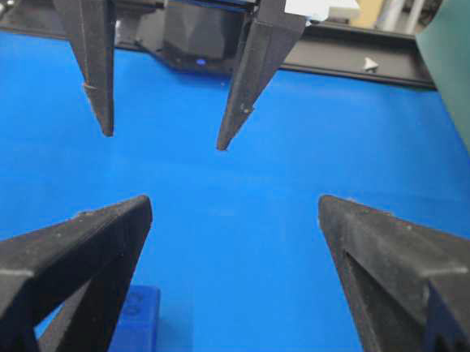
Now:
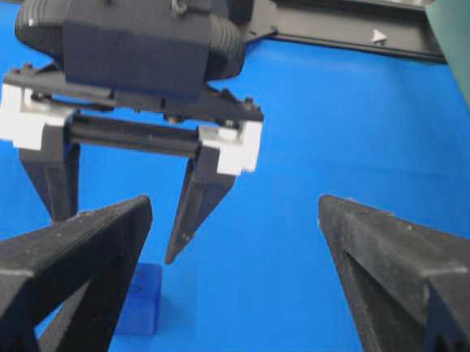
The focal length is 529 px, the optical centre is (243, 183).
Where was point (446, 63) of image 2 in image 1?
[436, 90]
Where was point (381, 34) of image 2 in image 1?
[373, 62]
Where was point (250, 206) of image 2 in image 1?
[245, 228]
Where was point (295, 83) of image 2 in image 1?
[290, 109]
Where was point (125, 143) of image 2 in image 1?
moved
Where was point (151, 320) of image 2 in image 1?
[148, 339]
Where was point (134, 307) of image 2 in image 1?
[132, 326]
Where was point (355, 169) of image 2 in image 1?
[347, 192]
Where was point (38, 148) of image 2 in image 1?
moved
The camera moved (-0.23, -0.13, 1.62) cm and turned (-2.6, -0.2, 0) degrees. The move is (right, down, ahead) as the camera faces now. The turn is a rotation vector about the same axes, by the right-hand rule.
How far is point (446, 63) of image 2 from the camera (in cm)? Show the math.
In image 1: (436, 90)
Lens distortion: small
Corrected for the turn = (436, 90) rotated by (2.6, 0.2, 0) degrees = (440, 65)
Disparity in x = 440 - 446 = -6 px, too small to triangulate
Depth by eye ~ 77.2 cm
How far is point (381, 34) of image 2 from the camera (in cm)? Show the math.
In image 1: (373, 62)
Lens distortion: small
Corrected for the turn = (373, 62) rotated by (2.6, 0.2, 0) degrees = (376, 36)
Disparity in x = 376 - 381 = -5 px, too small to triangulate
Depth by eye ~ 78.7 cm
